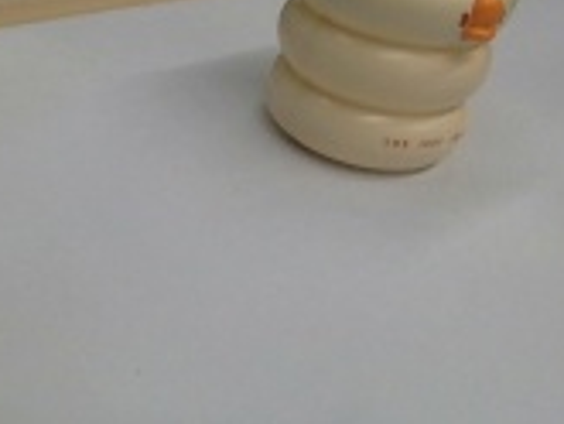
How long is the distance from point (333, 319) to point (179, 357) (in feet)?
0.202

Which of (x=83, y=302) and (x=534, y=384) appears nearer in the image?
(x=83, y=302)

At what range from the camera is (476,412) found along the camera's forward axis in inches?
9.89

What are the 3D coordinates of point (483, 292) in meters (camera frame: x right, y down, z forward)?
(0.078, 0.031, 0.305)

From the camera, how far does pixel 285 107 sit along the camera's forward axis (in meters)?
0.360

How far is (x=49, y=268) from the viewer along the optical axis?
0.256 m

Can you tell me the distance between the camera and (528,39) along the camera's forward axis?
57.5 cm

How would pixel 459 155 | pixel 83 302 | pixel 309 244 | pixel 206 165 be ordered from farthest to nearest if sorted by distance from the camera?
pixel 459 155 > pixel 206 165 > pixel 309 244 > pixel 83 302

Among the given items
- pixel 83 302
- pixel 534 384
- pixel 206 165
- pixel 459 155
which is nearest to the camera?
pixel 83 302

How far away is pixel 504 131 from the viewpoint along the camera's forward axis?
1.427ft

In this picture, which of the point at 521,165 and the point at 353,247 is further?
the point at 521,165

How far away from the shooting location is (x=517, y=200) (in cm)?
37.4

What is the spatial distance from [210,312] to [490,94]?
0.286 m

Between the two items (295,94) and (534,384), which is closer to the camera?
(534,384)

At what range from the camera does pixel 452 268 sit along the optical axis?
1.029ft

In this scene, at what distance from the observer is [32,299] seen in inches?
9.54

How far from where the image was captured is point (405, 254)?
1.033ft

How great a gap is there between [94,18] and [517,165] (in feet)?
0.853

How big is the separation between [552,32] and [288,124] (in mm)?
329

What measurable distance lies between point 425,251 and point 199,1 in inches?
10.73

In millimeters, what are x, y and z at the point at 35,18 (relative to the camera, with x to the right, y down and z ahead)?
(-163, -129, 471)

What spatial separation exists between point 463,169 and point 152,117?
0.158 meters

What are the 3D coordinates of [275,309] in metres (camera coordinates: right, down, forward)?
(-0.003, 0.035, 0.268)
